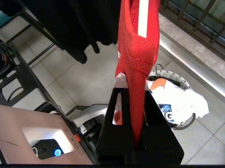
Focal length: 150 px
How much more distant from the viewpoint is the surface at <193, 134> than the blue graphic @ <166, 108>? 0.207 m
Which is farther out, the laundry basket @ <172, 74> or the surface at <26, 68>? the laundry basket @ <172, 74>
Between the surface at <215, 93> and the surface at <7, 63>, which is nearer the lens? the surface at <7, 63>
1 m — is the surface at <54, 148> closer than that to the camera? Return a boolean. true
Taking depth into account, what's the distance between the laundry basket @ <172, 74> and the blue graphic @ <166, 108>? 0.204 m
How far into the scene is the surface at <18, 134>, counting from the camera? 0.220 m
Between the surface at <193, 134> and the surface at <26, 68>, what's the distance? 1.048 m
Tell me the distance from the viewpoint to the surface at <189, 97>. 0.724 m
